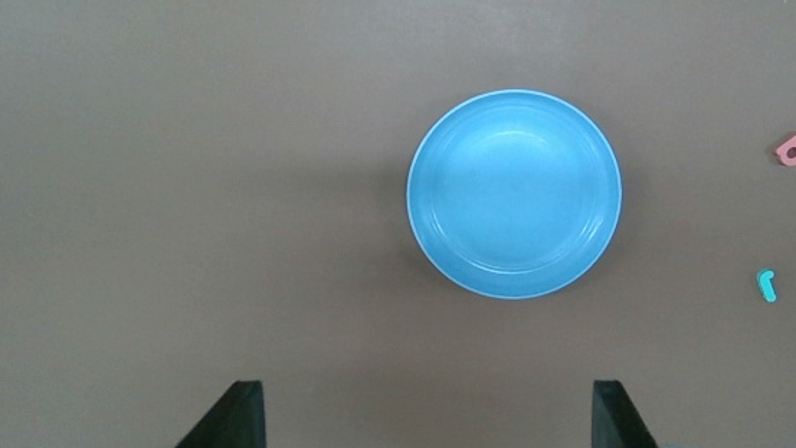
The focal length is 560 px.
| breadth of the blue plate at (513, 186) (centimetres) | 19.6 |
